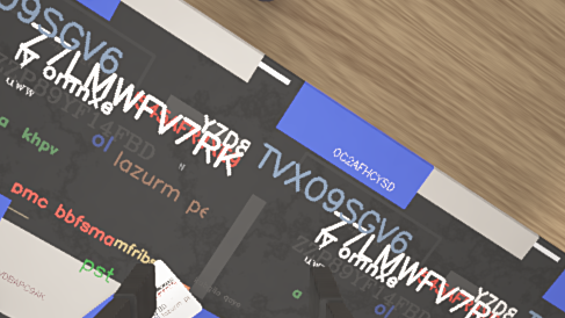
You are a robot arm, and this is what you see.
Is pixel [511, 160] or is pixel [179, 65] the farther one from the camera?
Of the two, pixel [511, 160] and pixel [179, 65], the farther is pixel [511, 160].
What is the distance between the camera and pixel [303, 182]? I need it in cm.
The distance from the camera to pixel [303, 182] comes out to 27.3 cm.
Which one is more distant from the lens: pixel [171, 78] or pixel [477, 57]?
Of pixel [171, 78] and pixel [477, 57], the one with the larger depth is pixel [477, 57].
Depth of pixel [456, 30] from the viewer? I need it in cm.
Along the camera's viewing axis, pixel [456, 30] is 89.2 cm out.
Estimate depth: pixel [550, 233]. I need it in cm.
From where the picture was taken, pixel [550, 233] is about 100.9 cm away.
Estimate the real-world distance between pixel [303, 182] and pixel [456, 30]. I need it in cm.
The Euclidean distance from pixel [303, 182] to pixel [456, 30] measures 80.2 cm.
